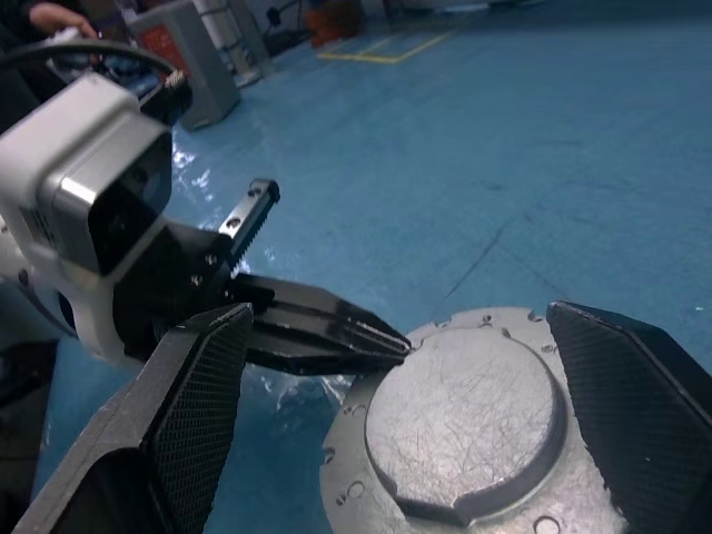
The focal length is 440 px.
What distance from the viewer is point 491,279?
21.7 centimetres

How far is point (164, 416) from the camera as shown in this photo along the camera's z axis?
6.2 centimetres

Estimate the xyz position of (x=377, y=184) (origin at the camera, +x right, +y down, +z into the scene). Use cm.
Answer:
(2.0, -6.4, 34.1)

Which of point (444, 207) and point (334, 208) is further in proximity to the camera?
point (334, 208)

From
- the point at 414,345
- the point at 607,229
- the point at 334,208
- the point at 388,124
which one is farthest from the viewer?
the point at 388,124

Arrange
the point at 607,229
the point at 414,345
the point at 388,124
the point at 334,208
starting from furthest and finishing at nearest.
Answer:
the point at 388,124 > the point at 334,208 > the point at 607,229 > the point at 414,345

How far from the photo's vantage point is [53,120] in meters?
0.114

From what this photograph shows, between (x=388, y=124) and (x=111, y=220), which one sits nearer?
(x=111, y=220)

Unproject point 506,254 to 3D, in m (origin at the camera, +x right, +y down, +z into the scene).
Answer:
(0.081, -0.006, 0.228)

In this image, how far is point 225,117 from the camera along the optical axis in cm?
70.7

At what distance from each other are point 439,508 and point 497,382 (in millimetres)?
36

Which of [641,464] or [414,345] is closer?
[641,464]

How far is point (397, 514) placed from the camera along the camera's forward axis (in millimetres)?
113

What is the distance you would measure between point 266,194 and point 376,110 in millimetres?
326

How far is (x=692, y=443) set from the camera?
61 mm

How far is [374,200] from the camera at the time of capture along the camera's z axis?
0.322 metres

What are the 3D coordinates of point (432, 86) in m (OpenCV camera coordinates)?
(0.088, -0.197, 0.477)

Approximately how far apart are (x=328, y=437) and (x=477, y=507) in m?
0.053

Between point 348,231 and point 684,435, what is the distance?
0.247m

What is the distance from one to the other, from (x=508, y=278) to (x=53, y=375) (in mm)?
296

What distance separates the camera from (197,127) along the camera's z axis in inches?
28.32

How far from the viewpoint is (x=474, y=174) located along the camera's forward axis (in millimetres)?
302

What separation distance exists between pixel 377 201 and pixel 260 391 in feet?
0.540
